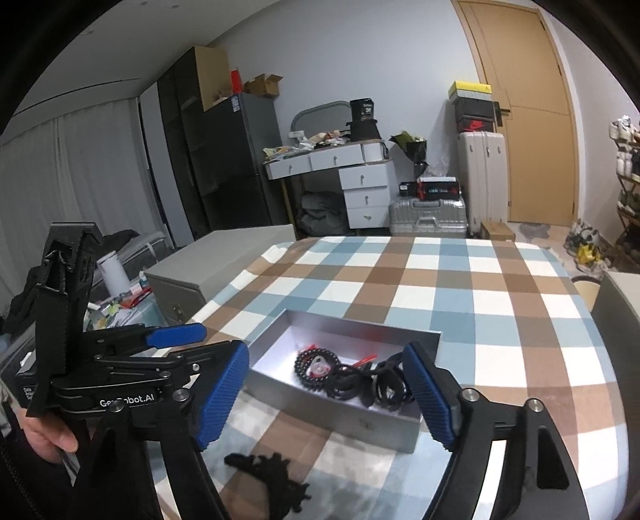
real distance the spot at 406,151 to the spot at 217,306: 5.6 feet
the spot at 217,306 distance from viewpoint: 1.5 feet
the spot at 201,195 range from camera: 7.5 feet
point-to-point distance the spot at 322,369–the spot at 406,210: 4.3 feet
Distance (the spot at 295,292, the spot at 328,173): 6.2 feet
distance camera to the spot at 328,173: 6.8 feet
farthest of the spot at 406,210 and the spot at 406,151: the spot at 406,151
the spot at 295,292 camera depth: 1.5 feet
